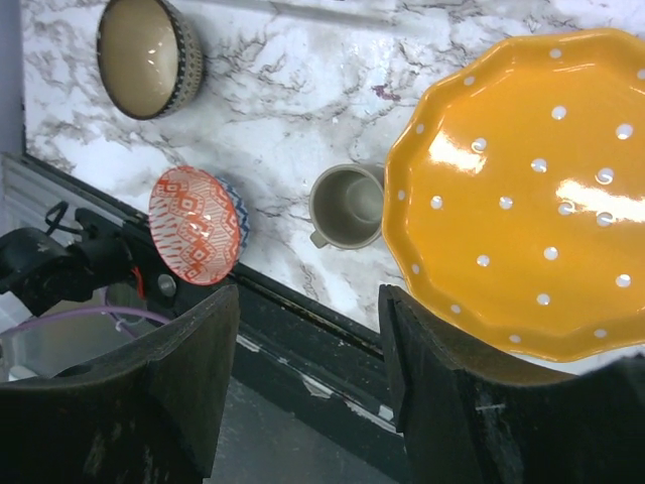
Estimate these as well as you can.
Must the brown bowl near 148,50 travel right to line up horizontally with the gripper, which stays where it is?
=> Yep
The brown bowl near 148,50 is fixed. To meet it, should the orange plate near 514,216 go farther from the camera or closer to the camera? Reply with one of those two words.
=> farther
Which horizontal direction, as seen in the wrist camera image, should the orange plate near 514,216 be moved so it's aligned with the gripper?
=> left
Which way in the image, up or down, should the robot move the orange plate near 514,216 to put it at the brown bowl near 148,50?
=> up
